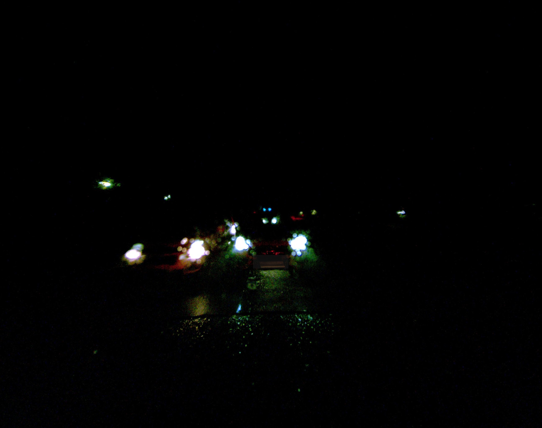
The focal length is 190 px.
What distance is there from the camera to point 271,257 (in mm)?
4475

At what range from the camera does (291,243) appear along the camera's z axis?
482cm

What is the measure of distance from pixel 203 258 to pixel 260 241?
1406mm

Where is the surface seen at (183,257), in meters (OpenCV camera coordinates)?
(-1.98, 0.91, 4.23)

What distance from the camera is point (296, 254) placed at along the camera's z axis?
4.67 metres

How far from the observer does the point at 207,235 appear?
193 inches

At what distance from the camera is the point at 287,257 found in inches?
176

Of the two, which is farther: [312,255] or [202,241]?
[312,255]

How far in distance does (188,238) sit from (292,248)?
8.22ft

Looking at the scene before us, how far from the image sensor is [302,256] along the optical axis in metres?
4.84

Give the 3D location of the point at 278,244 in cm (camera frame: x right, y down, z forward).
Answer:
(17, 68, 461)

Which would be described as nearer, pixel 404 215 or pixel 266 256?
pixel 266 256

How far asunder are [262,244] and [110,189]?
61293 mm

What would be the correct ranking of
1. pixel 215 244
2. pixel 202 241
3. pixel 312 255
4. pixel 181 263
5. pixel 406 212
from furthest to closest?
1. pixel 406 212
2. pixel 312 255
3. pixel 215 244
4. pixel 202 241
5. pixel 181 263

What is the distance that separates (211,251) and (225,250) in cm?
122

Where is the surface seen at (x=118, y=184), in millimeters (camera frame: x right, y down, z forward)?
(-40314, -8151, 49794)

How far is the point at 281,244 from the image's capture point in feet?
15.1

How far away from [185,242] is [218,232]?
3.52 feet

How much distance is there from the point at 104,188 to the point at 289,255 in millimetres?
67710

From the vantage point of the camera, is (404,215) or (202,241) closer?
(202,241)

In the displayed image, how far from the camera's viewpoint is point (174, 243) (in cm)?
457

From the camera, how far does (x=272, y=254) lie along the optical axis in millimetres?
4572

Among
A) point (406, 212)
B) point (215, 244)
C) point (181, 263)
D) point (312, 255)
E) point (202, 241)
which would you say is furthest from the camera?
point (406, 212)
